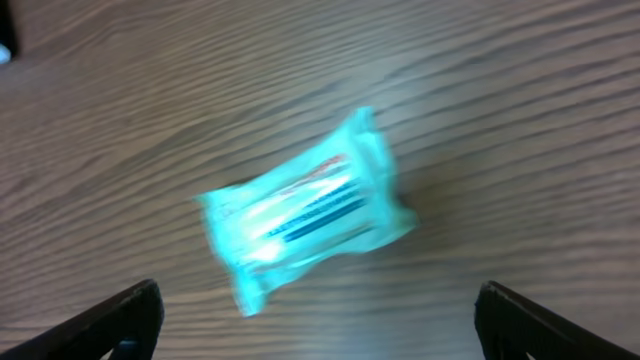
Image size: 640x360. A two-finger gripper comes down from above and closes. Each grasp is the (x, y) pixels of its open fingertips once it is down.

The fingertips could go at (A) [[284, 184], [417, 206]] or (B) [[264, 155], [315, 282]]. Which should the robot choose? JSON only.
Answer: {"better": "B", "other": "finger_hits_object"}

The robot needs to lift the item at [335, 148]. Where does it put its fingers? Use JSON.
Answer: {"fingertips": [[268, 160], [324, 272]]}

